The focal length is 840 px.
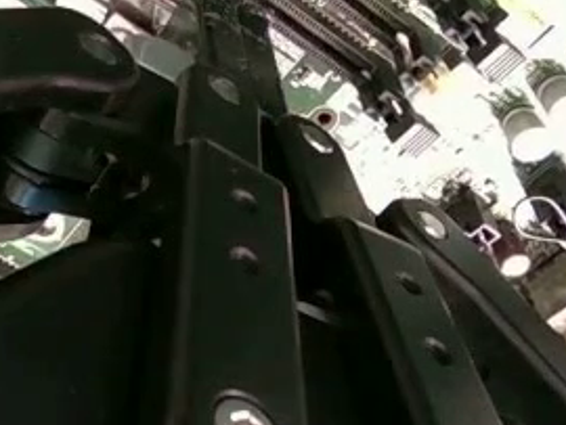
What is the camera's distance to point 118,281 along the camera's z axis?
86mm

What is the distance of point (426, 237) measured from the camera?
0.414 ft

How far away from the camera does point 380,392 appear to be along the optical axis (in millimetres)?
91

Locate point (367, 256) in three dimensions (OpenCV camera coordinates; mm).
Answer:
(10, 5, 105)

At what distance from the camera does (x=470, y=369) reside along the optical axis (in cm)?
9.6

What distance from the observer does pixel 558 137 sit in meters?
0.187

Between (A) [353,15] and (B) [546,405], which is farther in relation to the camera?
(A) [353,15]

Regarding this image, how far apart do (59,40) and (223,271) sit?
0.046m

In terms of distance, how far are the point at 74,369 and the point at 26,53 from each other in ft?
0.157

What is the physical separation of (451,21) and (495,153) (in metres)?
0.043

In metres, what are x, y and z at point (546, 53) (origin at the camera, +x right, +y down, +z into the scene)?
(0.051, -0.032, 0.174)

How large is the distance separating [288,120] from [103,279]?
5.6 centimetres

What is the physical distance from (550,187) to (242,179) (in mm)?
105

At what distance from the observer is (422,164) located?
18.9 cm

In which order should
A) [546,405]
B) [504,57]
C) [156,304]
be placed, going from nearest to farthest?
[156,304]
[546,405]
[504,57]

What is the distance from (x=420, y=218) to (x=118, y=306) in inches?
2.40

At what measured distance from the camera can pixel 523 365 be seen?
0.113 metres

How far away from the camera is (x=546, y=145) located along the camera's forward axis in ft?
0.583

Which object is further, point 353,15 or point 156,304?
point 353,15

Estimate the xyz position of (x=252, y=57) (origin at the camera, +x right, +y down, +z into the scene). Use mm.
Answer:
(-5, -27, 143)

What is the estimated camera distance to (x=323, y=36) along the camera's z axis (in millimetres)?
164

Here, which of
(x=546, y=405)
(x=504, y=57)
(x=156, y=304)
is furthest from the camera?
(x=504, y=57)
